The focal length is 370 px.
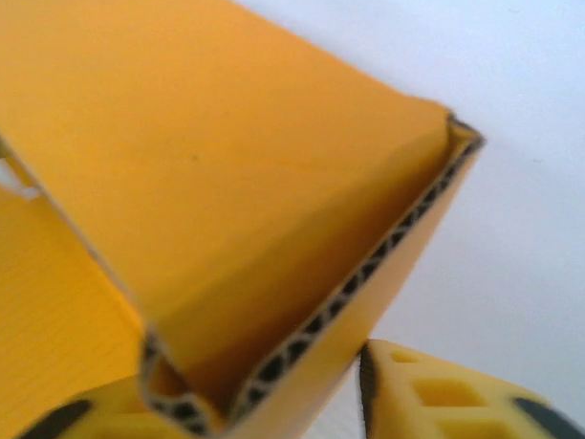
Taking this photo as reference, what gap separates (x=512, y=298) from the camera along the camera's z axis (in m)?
0.188

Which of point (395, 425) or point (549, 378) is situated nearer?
point (395, 425)

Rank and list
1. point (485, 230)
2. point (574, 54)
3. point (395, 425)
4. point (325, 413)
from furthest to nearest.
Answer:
point (574, 54), point (485, 230), point (325, 413), point (395, 425)

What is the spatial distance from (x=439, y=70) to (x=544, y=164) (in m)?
0.085

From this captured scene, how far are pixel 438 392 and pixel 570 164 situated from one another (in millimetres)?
202

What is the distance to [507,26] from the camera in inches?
9.45

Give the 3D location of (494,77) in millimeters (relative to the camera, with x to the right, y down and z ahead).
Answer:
(126, -88, 229)

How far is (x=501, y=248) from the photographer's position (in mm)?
196

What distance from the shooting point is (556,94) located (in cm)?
22.3

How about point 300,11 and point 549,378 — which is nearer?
point 549,378

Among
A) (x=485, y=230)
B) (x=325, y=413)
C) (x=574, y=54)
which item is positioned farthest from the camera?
(x=574, y=54)

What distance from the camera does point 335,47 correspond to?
243 mm

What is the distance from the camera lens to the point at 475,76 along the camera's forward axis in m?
0.230

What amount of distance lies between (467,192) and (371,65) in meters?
0.101

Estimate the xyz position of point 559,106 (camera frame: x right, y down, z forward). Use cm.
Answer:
(16.1, -6.8, 22.0)

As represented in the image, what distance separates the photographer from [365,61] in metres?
0.237

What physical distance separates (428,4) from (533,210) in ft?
0.507

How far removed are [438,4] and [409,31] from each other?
0.031 meters

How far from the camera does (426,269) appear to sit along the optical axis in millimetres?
194

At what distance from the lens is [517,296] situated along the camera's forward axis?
0.188 meters

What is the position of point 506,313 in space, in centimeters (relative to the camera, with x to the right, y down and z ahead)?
(10.8, 4.7, 18.6)

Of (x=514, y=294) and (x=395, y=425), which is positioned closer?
(x=395, y=425)
